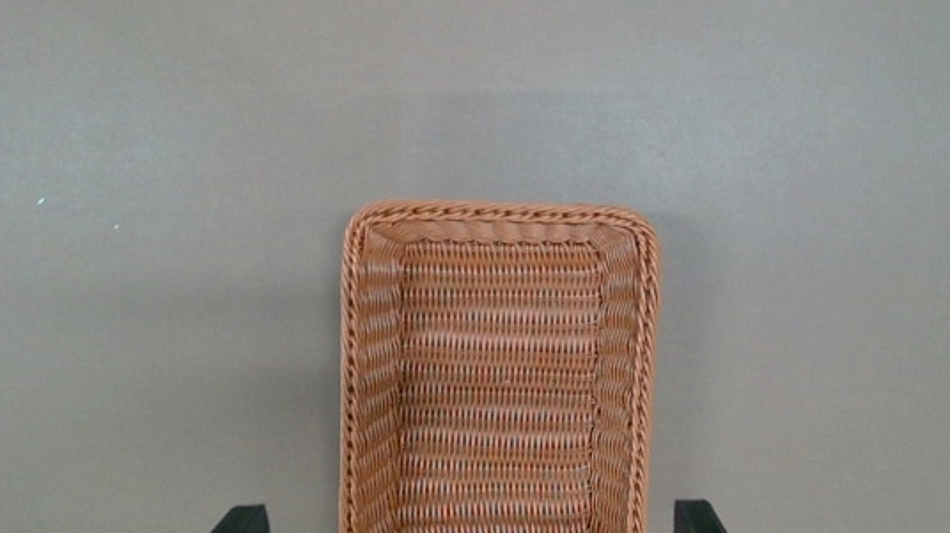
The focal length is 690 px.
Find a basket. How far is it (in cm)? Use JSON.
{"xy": [500, 319], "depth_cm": 58.7}
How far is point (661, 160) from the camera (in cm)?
57.6
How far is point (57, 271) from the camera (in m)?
0.600
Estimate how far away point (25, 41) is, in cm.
58.1
